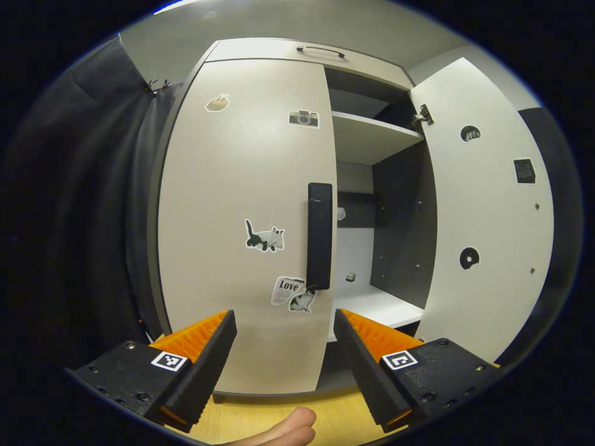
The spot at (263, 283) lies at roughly 9.5 inches from the camera.
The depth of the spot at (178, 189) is 8.7 inches.
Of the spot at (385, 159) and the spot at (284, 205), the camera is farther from the spot at (385, 159).
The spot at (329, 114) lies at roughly 10.1 inches from the camera.
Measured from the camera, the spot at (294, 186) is 9.7 inches away.
